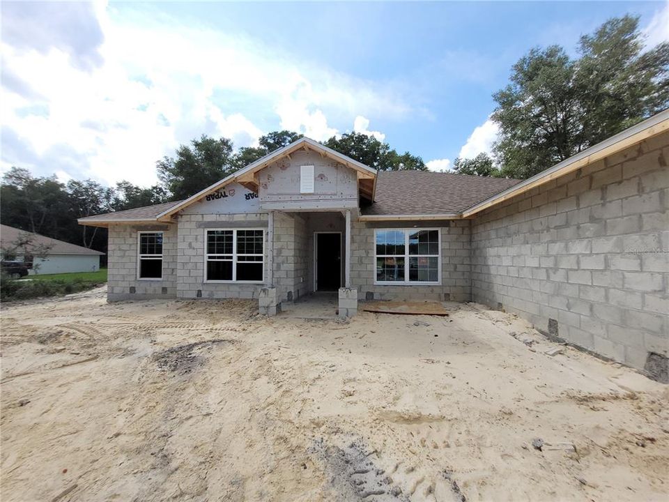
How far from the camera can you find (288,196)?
7844 millimetres

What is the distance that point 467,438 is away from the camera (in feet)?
9.25

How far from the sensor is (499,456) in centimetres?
256

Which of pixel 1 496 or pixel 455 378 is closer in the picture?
pixel 1 496

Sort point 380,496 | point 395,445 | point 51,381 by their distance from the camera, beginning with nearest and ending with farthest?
point 380,496
point 395,445
point 51,381

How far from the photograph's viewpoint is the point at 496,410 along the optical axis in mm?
3264

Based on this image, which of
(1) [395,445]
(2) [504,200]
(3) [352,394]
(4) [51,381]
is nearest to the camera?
(1) [395,445]

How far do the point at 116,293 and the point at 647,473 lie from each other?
13977mm

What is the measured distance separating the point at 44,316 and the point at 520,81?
89.7 ft

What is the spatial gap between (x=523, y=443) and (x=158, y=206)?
14674 millimetres

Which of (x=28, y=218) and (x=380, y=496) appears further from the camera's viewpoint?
(x=28, y=218)

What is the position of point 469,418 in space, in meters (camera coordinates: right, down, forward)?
(1.43, 1.78, 3.13)

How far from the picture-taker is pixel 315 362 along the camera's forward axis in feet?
15.6

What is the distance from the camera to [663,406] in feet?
10.3

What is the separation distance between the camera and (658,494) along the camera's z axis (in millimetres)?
2133

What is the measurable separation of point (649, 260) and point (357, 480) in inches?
173

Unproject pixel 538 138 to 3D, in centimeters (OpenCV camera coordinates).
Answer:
(1340, -740, 1934)

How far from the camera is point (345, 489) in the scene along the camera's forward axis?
2.30m

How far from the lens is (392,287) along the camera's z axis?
9820 mm

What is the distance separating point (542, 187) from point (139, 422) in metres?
7.62

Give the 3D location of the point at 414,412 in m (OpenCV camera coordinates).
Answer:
(0.89, 1.78, 3.24)

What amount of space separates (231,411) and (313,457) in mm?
1310

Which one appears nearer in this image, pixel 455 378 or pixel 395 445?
pixel 395 445
